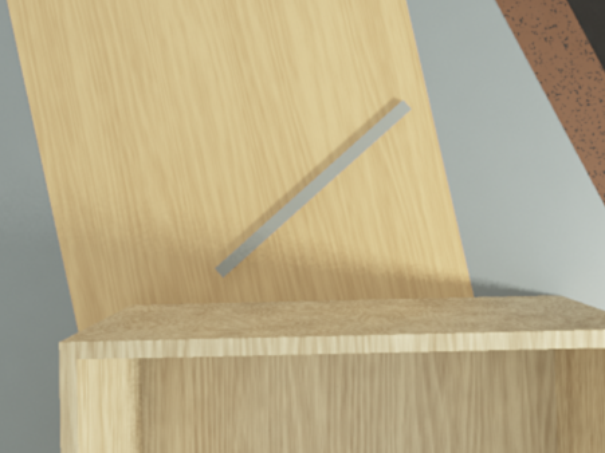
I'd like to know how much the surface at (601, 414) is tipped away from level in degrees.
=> 90
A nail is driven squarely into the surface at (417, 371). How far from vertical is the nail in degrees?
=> 0
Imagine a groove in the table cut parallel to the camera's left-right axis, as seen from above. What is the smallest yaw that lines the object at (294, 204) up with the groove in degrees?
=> 42
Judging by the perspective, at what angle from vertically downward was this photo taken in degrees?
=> 2
